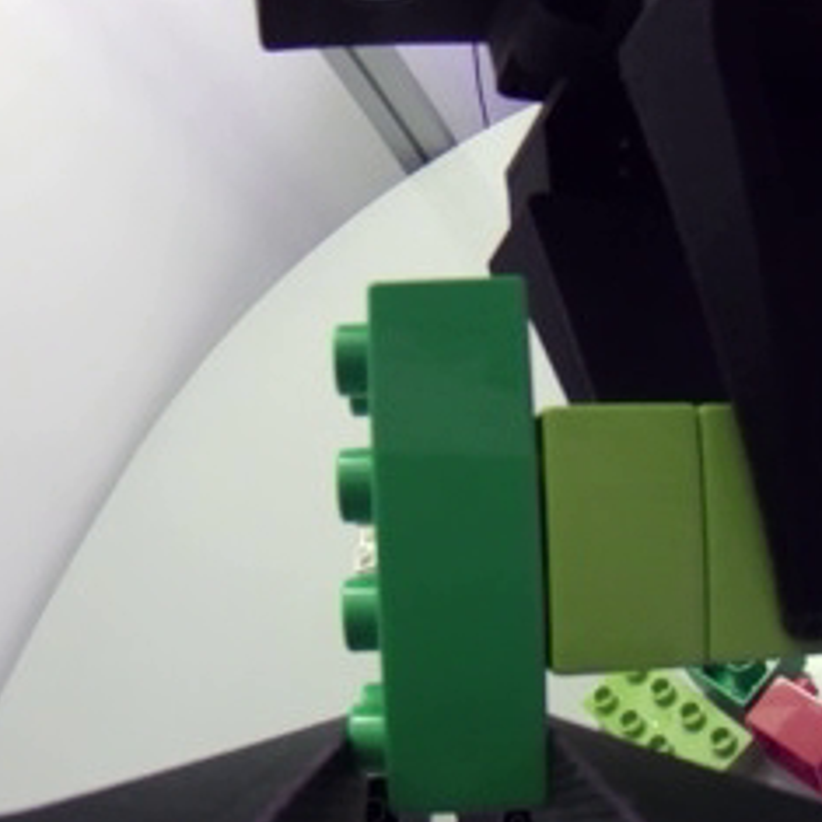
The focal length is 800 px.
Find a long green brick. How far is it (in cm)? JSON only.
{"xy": [445, 480], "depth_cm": 10.0}
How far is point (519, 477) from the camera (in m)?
0.100
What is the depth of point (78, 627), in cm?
59.6
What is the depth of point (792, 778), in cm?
24.2
